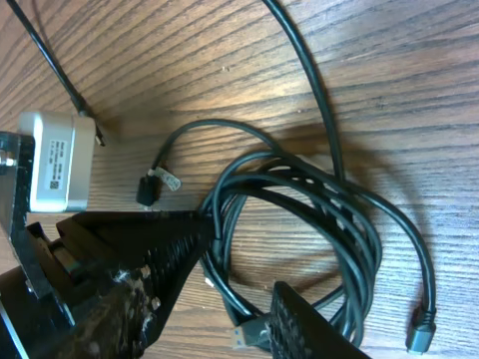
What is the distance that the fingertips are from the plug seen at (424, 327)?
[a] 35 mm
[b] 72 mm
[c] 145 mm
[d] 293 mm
c
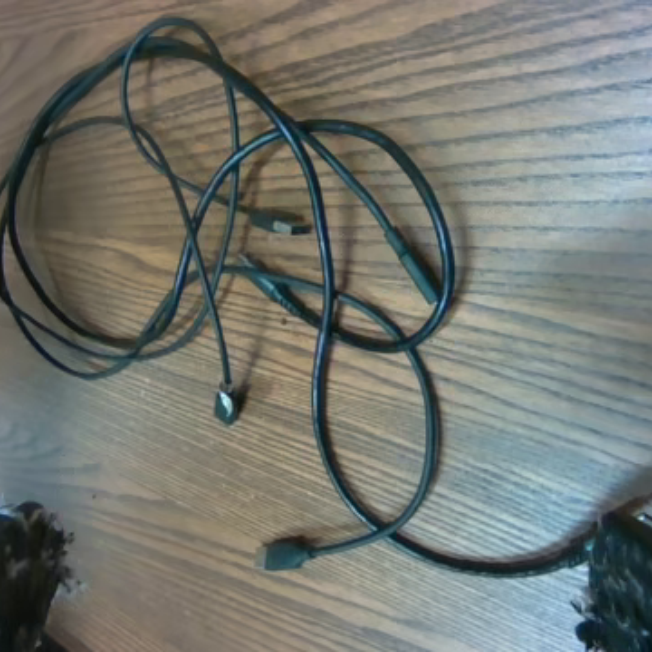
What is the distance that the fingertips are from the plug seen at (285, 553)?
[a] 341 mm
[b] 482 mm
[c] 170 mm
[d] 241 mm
d
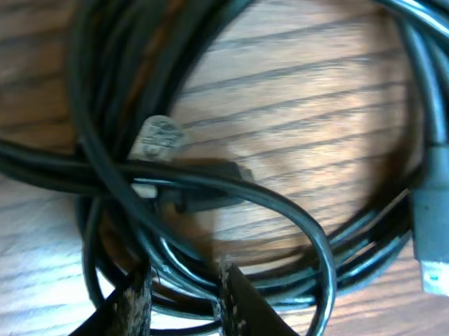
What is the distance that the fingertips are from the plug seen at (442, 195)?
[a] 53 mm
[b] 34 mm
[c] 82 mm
c
